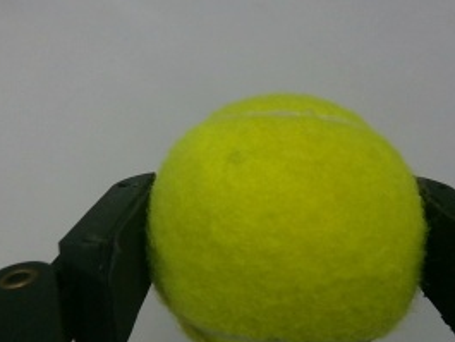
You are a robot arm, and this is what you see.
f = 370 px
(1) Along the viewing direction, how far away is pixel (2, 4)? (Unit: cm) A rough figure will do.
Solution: Close to 26 centimetres.
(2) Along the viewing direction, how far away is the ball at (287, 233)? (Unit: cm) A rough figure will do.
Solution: Close to 7 centimetres.
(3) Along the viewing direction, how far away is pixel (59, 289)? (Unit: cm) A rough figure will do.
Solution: Close to 7 centimetres.
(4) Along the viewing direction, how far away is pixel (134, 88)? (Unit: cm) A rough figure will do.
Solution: Close to 23 centimetres.
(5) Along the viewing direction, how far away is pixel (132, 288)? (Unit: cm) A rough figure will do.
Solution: Close to 8 centimetres.
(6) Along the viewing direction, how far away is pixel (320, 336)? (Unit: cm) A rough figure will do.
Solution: Close to 7 centimetres.
